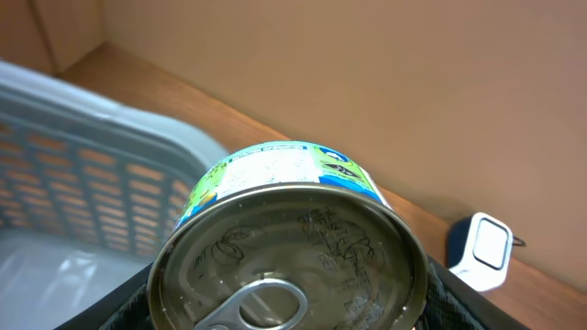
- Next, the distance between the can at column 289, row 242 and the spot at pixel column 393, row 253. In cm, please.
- 2.7 centimetres
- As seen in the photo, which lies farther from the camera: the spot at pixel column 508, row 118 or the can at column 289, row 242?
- the spot at pixel column 508, row 118
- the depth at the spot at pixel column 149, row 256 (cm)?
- 36.0 centimetres
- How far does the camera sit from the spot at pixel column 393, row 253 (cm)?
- 7.7 centimetres
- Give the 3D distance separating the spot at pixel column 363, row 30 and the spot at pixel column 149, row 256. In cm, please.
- 40.8 centimetres
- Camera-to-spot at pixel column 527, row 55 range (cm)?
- 37.1 centimetres
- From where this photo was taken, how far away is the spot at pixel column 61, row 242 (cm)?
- 35.1 centimetres
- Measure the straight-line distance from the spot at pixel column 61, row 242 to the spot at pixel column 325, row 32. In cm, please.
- 43.8 centimetres
